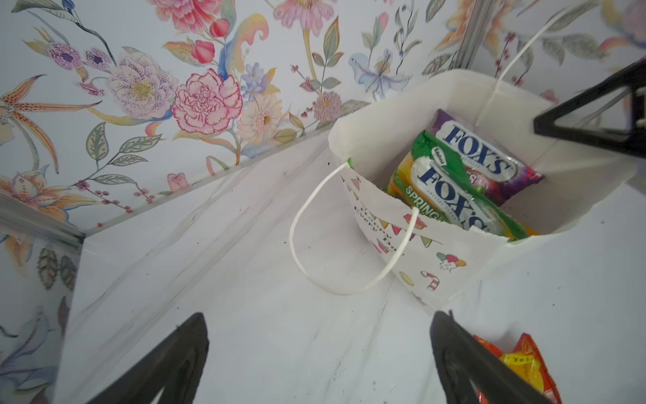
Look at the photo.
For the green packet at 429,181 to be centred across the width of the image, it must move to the left.
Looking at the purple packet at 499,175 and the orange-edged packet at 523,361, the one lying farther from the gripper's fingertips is the orange-edged packet.
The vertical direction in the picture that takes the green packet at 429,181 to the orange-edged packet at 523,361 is down.
